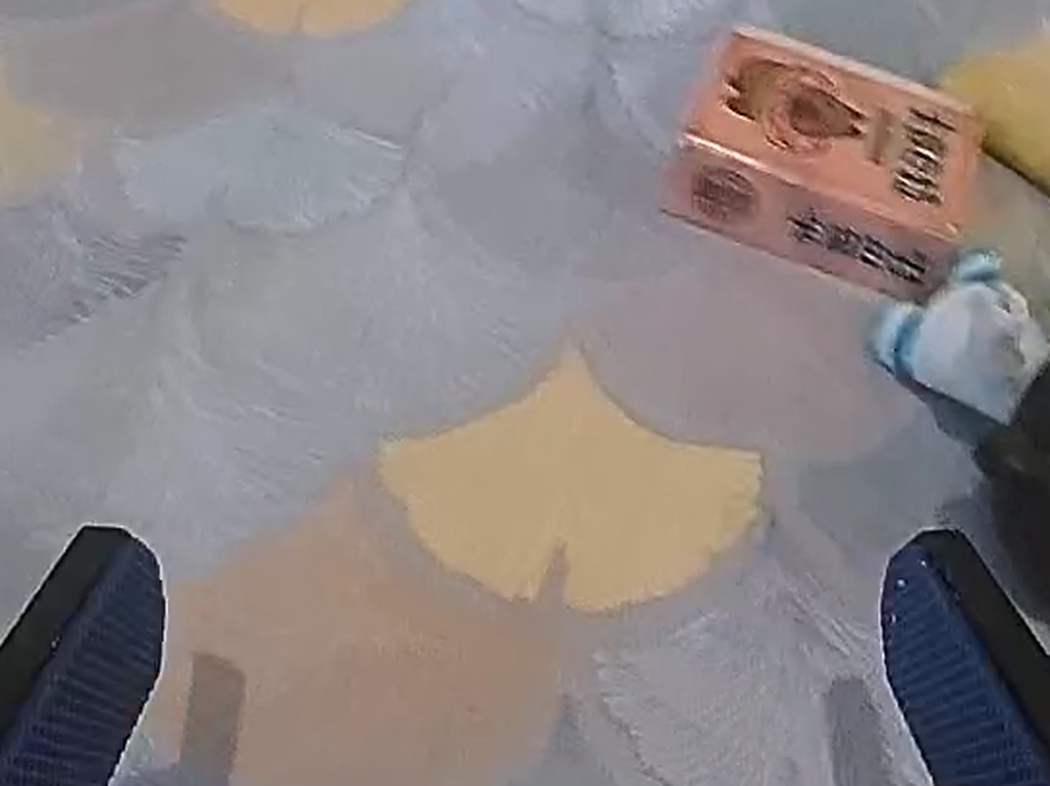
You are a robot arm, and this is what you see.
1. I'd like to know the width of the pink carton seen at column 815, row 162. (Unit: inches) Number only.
2.2
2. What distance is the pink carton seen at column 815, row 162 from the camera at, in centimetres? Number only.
20.6
